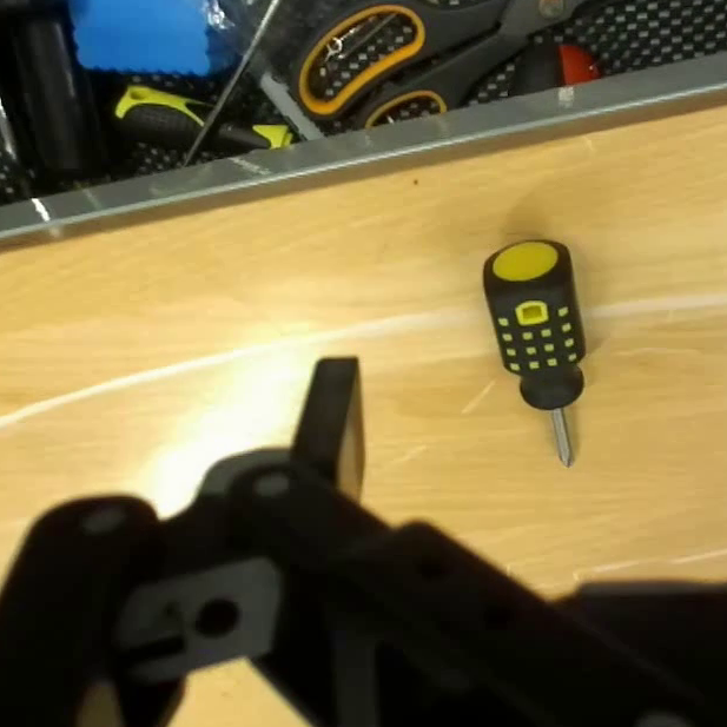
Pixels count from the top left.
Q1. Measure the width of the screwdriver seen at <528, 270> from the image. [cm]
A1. 3.3 cm

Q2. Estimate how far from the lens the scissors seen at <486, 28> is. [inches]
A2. 16.7 in

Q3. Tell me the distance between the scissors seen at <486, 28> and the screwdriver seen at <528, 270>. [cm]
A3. 15.9 cm

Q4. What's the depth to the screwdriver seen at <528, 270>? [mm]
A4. 330 mm

